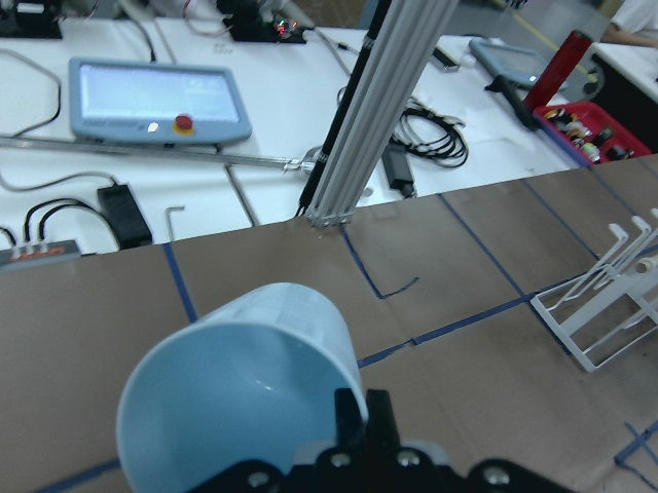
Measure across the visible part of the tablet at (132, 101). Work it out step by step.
Physical span ≈ 29.1 cm
Edges: (70, 98), (243, 109)
Span in pixels = sqrt((243 - 70)^2 + (109 - 98)^2) = 173 px
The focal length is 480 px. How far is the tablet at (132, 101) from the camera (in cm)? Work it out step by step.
Depth = focal length * physical span / span in pixels = 480 * 29.1 / 173 = 80.7 cm
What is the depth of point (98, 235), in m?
0.658
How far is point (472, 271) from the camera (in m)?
0.752
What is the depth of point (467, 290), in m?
0.721
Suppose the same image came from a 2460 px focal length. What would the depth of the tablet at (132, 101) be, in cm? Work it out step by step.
Depth = focal length * physical span / span in pixels = 2460 * 29.1 / 173 = 413.8 cm
